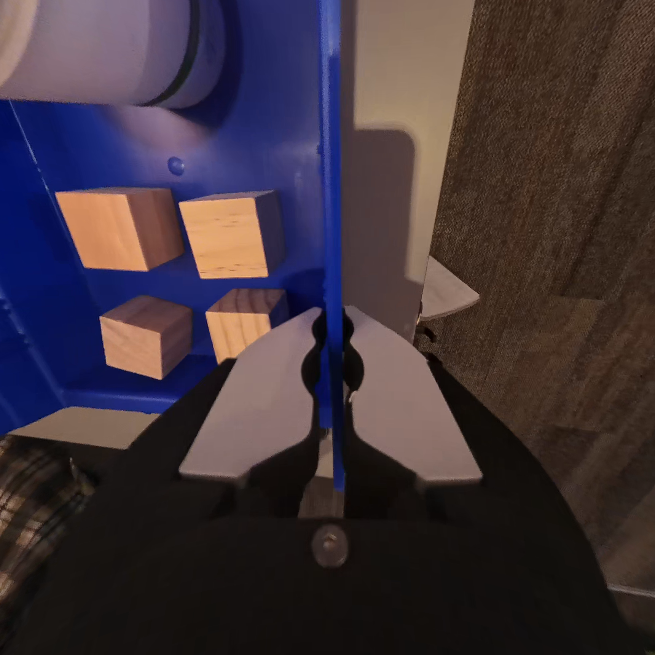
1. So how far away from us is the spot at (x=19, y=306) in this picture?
189 mm.
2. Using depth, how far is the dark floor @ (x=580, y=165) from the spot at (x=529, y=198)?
123 mm.
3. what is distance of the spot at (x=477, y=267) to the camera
903 mm.
